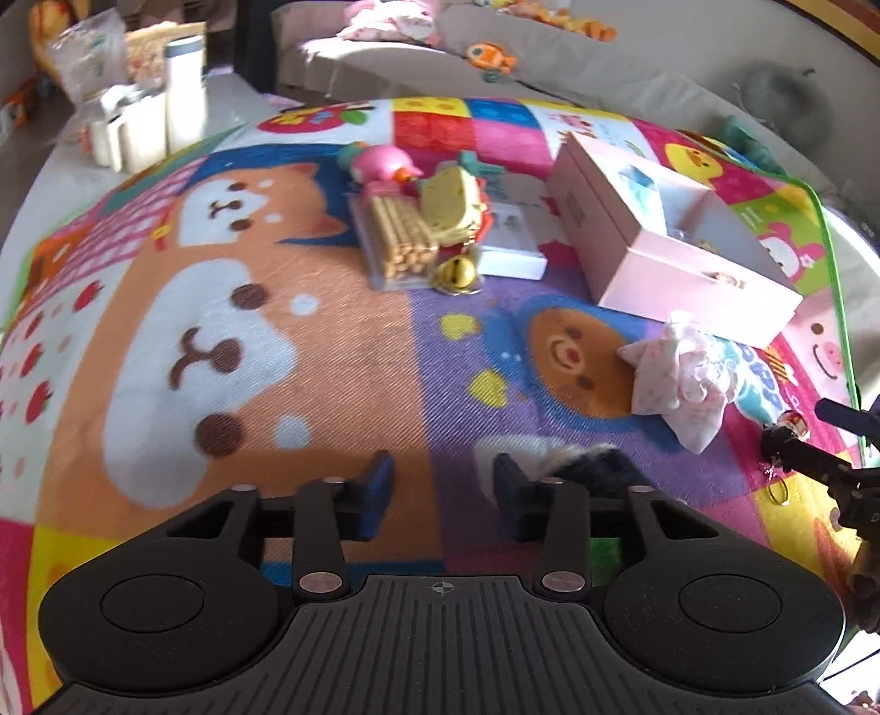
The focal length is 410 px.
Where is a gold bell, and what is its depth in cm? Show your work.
Position in the image: (456, 276)
Opposite edges: (431, 276), (477, 273)
Apparent size = sqrt((477 - 431)^2 + (276 - 273)^2) = 46 px
Physical size ≈ 2.8 cm
Distance from the camera = focal length * physical size / apparent size = 410 * 2.8 / 46 = 25.0 cm
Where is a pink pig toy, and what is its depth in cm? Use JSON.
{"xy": [383, 162], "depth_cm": 28.7}
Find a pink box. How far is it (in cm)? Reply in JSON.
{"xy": [737, 293], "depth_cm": 24.9}
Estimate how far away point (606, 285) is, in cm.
25.7
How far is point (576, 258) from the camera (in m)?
0.305
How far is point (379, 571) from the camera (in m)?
0.136
